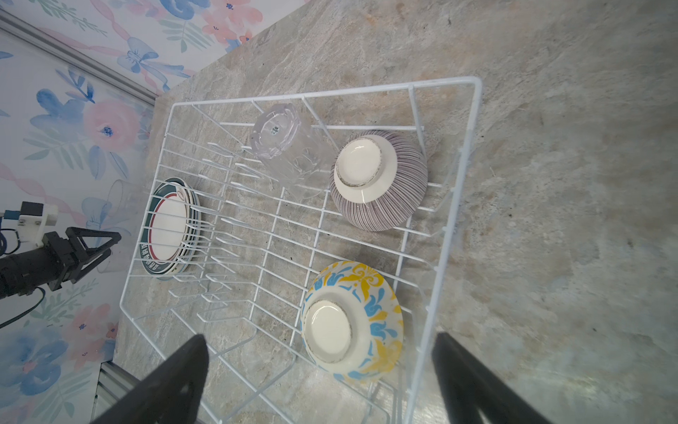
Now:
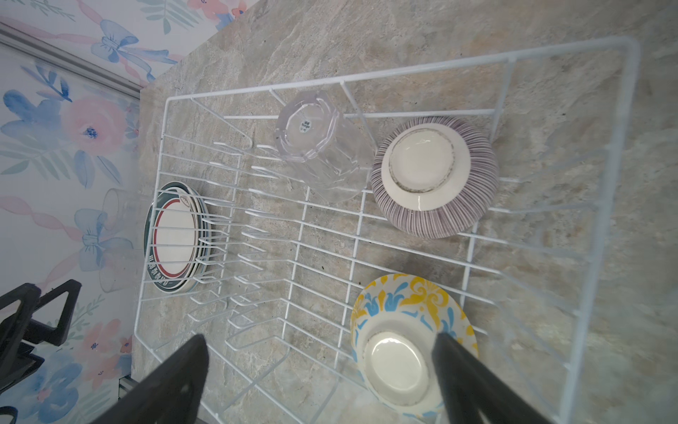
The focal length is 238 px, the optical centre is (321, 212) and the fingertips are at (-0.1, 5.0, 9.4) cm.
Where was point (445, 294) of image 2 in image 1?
[381, 278]
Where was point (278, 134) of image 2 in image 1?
[253, 135]
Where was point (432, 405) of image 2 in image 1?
[356, 364]
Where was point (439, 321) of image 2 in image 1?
[368, 295]
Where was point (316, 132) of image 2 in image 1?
[282, 135]
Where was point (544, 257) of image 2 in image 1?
[463, 251]
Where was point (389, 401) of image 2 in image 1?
[320, 360]
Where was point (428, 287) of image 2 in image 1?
[367, 271]
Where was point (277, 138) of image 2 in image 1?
[252, 138]
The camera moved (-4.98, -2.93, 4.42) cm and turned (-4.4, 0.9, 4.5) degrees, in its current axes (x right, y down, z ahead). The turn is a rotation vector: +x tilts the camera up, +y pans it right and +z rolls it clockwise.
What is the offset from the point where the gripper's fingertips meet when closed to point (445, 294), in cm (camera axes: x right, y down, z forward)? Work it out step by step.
In image 1: (381, 278)
Lens distortion: small
Without the rotation = (381, 278) rotated by (4.4, -0.9, -4.5) degrees = (380, 254)
Shift in x = 380 - 445 = -65 px
Pixels from centre = 380 - 321 = 59 px
Depth = (focal length * move right - pixels from centre * move ahead) / shift = (238 * (-4.98) - 59 * 4.42) / (-65) = (-1185.24 - 260.78) / (-65) = -1446.02 / (-65) = 22.2 cm
Right of the camera: about 11.6 cm
Down from the camera: about 7.3 cm
Offset = (right, down, depth) - fingertips = (11.6, 7.3, 22.2) - (-0.1, 5.0, 9.4) = (11.7, 2.3, 12.8) cm
Would closing now pinch that exact spot? no
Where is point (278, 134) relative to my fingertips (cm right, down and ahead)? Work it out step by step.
In image 1: (253, 135)
Lens distortion: small
Without the rotation = (253, 135) rotated by (4.4, -0.9, -4.5) degrees = (240, 120)
Shift in x = 240 - 278 = -38 px
Pixels from centre = 240 - 321 = -81 px
Depth = (focal length * move right - pixels from centre * move ahead) / shift = (238 * (-4.98) - (-81) * 4.42) / (-38) = (-1185.24 - (-358.02)) / (-38) = -827.22 / (-38) = 21.8 cm
Right of the camera: about -4.0 cm
Down from the camera: about -6.7 cm
Offset = (right, down, depth) - fingertips = (-4.0, -6.7, 21.8) - (-0.1, 5.0, 9.4) = (-3.9, -11.7, 12.4) cm
Would closing now pinch that exact spot? no
